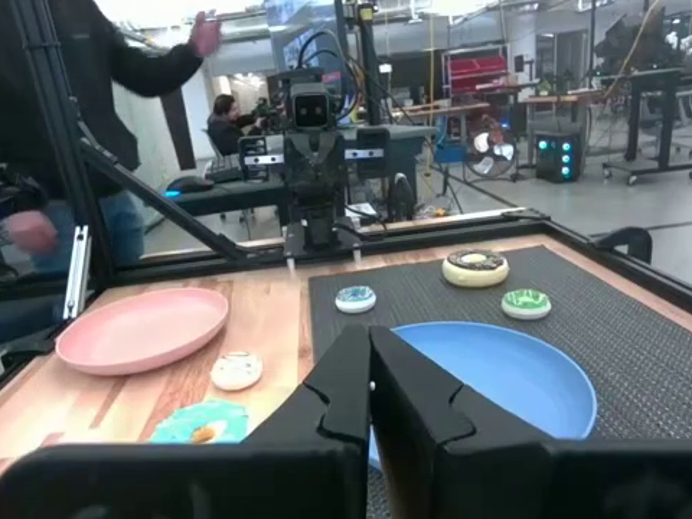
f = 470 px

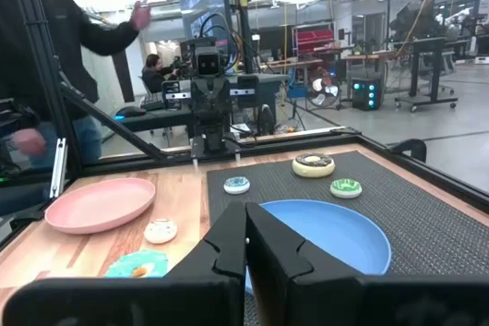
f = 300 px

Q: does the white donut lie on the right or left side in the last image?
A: left
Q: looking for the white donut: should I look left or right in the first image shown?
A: left
